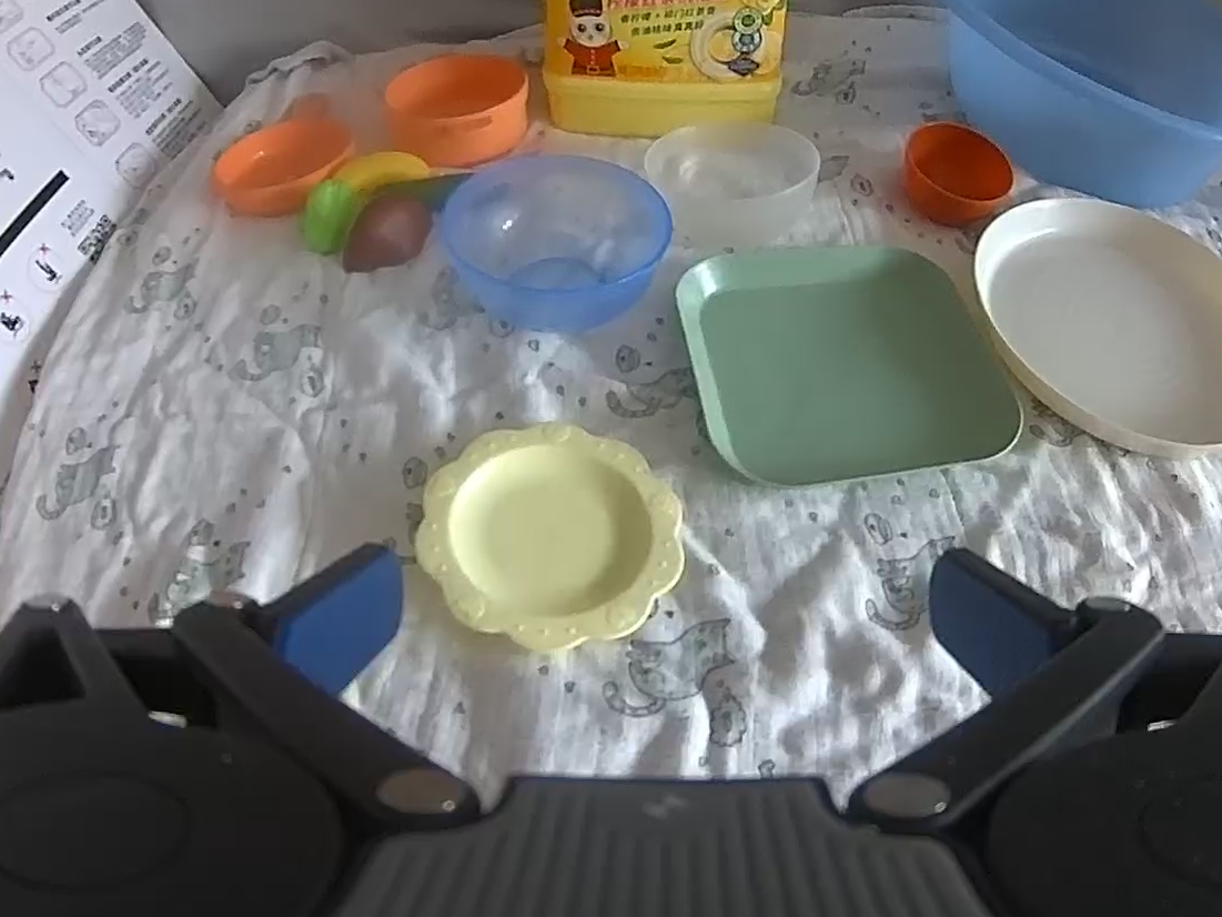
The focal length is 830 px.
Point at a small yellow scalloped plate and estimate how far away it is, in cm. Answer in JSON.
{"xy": [552, 535], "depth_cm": 30.6}
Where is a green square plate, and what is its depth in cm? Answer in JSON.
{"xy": [846, 363], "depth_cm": 37.6}
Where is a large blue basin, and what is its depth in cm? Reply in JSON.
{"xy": [1104, 58], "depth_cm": 57.9}
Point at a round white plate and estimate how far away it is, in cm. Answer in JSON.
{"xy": [1129, 324], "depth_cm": 39.8}
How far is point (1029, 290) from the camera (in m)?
0.417
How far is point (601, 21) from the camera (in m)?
0.460
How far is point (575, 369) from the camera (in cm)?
37.0
